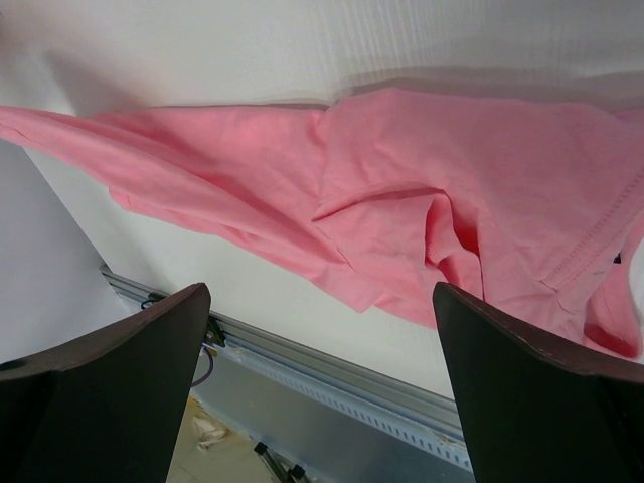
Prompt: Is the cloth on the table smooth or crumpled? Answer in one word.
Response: Crumpled

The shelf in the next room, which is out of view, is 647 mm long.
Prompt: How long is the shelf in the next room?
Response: 647 mm

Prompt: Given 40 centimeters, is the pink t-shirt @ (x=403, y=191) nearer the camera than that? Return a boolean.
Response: true

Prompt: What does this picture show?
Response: A crumpled pink garment lies on a pale tabletop with a metal rail along its edge, seen from above between two dark gripper fingers.

